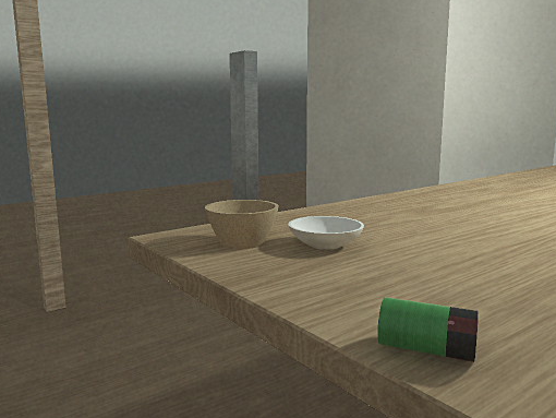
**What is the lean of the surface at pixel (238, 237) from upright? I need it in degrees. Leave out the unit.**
25

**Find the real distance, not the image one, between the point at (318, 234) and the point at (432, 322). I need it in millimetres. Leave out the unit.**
239

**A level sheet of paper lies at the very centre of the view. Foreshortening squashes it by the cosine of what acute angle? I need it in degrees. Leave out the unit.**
78

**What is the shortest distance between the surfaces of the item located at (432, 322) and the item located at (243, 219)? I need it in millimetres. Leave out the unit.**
233

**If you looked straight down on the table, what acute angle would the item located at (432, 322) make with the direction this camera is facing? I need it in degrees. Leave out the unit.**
67

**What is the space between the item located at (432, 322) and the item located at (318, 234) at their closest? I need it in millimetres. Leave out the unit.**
192

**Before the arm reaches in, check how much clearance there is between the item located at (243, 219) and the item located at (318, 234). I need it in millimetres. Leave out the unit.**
17

